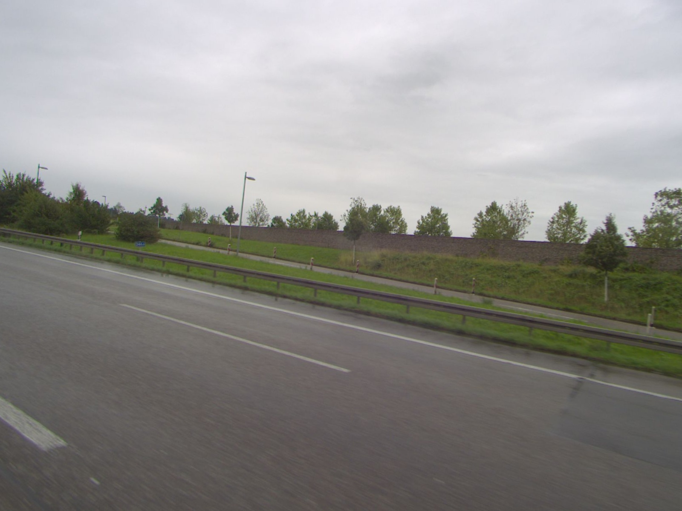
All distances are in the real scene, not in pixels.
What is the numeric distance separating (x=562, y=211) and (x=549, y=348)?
52.3 meters

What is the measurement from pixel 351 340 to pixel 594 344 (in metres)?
6.91

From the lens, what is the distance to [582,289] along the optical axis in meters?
27.7

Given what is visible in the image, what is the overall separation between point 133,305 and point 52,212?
33.5 metres

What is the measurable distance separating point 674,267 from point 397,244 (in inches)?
958

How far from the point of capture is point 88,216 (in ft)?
128

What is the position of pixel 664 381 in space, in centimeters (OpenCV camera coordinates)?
(666, 250, 816)

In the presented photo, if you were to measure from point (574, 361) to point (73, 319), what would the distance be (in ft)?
34.4

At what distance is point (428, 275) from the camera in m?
35.5

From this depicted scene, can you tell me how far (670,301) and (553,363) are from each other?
21976mm

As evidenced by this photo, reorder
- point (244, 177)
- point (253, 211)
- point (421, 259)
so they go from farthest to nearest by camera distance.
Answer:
point (253, 211) → point (421, 259) → point (244, 177)

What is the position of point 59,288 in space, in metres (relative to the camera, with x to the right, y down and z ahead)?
(-7.01, 0.79, 11.00)

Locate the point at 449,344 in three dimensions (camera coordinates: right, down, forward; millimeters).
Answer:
(2524, 1997, 9557)

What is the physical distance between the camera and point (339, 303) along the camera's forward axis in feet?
48.5

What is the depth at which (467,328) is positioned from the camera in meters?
12.1

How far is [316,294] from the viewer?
16.4 m

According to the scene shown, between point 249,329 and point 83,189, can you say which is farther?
point 83,189

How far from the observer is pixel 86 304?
897 cm

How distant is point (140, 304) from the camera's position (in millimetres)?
9902

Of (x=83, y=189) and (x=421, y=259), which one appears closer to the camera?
(x=421, y=259)

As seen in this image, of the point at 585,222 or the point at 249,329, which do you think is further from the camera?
the point at 585,222

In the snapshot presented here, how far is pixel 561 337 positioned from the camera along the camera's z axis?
13267 millimetres

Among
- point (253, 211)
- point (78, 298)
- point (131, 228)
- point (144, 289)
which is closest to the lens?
point (78, 298)
